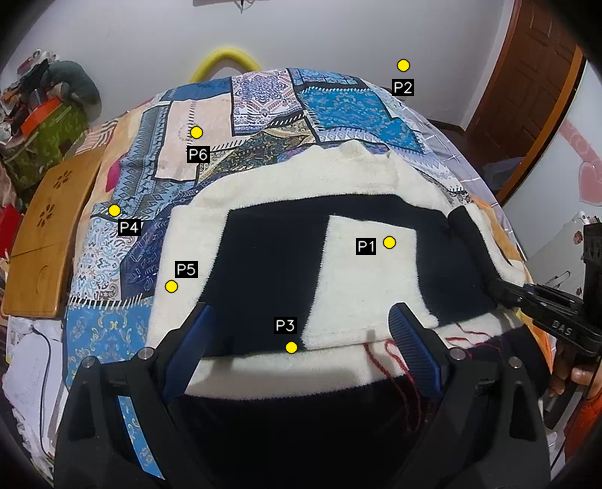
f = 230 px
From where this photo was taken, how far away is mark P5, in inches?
7.1 inches.
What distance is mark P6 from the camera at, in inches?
17.7 inches.
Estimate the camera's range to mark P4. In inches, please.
11.2 inches.
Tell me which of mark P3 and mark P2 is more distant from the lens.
Mark P2.
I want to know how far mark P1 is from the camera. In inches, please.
8.6 inches.
